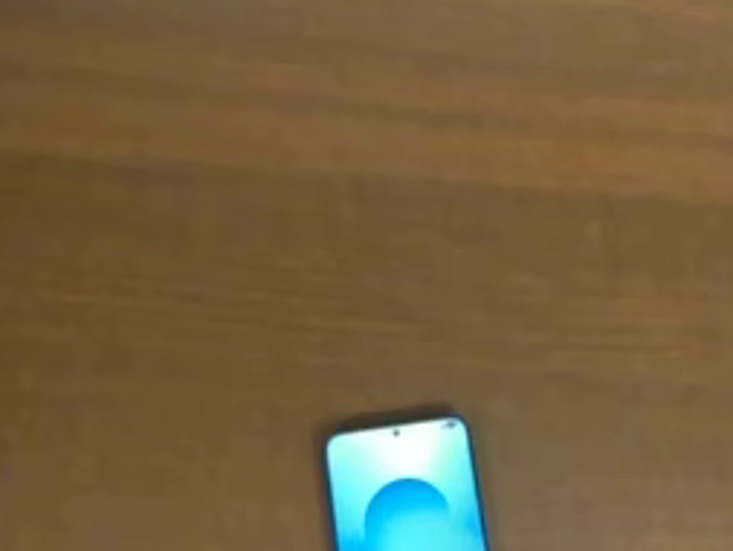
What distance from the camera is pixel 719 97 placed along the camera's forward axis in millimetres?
548

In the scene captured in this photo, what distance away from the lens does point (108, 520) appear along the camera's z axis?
1.551 ft

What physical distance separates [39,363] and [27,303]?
0.032 m

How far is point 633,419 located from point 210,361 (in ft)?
0.738

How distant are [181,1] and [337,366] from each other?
0.227 meters

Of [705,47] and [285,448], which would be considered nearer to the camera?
[285,448]

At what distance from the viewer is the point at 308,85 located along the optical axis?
0.531m

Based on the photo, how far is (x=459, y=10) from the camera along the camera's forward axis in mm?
549

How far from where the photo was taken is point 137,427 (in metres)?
0.484

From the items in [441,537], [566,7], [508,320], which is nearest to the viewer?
[441,537]

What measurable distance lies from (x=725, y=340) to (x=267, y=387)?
252 mm

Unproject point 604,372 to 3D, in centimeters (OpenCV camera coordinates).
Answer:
(12.9, 5.2, 50.5)

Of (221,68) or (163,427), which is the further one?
(221,68)

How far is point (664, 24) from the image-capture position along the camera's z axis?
0.557 meters

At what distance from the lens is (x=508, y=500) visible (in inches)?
19.17

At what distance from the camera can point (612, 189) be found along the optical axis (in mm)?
530

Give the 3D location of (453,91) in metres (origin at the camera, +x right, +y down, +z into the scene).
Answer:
(0.051, -0.107, 0.537)

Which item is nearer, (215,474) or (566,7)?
(215,474)

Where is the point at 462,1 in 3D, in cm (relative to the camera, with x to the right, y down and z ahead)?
(5.8, -16.3, 55.0)

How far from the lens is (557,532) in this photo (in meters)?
0.484

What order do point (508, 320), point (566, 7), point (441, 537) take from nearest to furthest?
1. point (441, 537)
2. point (508, 320)
3. point (566, 7)

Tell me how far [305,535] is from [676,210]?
0.271m
